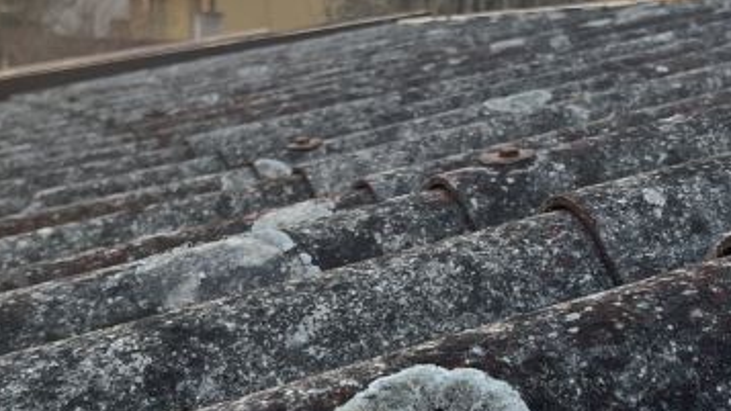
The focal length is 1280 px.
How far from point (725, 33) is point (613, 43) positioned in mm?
621

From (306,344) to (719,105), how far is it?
6.62ft

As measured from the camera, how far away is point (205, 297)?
8.46ft

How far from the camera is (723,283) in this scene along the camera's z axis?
1733 millimetres

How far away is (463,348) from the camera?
165 cm

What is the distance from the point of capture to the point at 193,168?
4.80m

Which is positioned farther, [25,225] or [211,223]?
[25,225]

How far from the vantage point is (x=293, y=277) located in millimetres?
2596

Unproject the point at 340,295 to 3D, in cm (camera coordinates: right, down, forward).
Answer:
(-4, 15, 216)

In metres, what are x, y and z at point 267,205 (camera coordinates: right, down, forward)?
(-0.28, 0.00, 3.62)

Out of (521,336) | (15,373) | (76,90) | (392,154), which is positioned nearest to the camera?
(521,336)

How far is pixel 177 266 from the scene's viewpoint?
8.88 feet

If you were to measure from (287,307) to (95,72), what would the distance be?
8852 millimetres

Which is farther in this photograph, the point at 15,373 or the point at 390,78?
the point at 390,78

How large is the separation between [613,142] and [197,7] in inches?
1142

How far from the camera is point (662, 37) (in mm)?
6026

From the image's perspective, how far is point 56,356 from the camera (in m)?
2.09

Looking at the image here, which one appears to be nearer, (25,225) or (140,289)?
(140,289)

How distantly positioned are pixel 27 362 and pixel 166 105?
17.5 feet

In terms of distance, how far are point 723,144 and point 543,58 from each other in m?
3.14

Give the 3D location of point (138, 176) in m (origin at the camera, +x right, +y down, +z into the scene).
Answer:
(-0.85, -0.11, 4.83)

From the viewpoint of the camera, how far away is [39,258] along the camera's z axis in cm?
357

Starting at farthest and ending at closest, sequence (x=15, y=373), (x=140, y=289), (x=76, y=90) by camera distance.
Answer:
(x=76, y=90), (x=140, y=289), (x=15, y=373)
